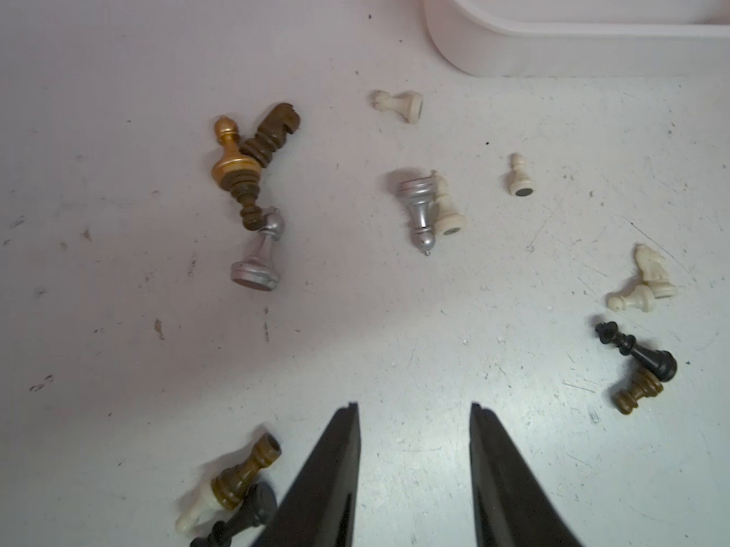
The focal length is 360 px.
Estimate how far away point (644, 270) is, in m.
0.23
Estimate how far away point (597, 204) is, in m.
0.24
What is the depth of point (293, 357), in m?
0.20
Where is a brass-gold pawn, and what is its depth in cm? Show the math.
Position in the image: (646, 386)
Edge pixels: (619, 410), (654, 375)
Size in the image = √((654 - 619)² + (410 - 375)²) = 49 px
Physical size ≈ 2.8 cm
Depth = focal length × physical size / size in the image = 360 × 2.8 / 49 = 20.6 cm
